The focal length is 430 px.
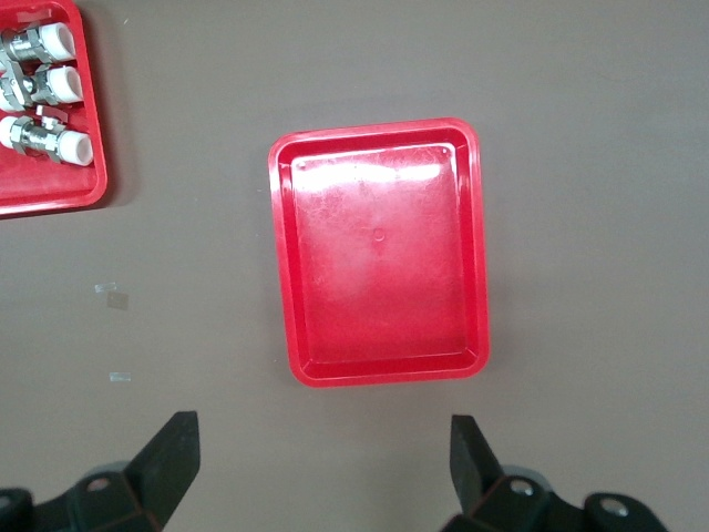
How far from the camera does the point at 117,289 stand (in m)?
0.600

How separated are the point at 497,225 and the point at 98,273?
0.555m

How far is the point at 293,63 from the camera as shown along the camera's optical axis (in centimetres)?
55.3

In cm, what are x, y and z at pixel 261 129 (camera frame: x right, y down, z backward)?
(-12.6, -18.3, -56.4)

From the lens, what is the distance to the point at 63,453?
24.93 inches

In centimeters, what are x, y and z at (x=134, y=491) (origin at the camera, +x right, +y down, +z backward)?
(-5.8, 5.8, -11.1)

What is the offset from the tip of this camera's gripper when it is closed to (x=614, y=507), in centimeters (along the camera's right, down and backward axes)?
(6.8, -0.6, 6.9)

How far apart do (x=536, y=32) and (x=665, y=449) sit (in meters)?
0.587

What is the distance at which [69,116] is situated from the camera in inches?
22.29

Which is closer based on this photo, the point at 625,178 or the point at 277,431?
the point at 625,178

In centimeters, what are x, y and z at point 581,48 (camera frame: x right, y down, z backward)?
(28.1, -27.6, -53.4)

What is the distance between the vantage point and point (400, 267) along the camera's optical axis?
577mm

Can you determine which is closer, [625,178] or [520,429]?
[625,178]

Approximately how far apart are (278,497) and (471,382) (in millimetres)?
328

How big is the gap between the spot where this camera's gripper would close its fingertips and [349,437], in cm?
48.2

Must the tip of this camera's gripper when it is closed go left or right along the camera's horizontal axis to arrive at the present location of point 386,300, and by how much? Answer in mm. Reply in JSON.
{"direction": "right", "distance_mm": 50}

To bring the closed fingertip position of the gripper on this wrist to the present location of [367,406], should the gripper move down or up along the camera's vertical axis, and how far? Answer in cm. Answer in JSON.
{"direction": "down", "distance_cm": 13.5}

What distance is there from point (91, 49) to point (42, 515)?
63.9 centimetres

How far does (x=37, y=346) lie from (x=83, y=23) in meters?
0.450

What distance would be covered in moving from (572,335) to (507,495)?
541 millimetres

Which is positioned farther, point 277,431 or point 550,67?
point 277,431

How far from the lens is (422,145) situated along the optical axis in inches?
21.88

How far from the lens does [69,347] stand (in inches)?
24.14

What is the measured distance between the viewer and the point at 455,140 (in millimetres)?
540

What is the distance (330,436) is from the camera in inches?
24.05
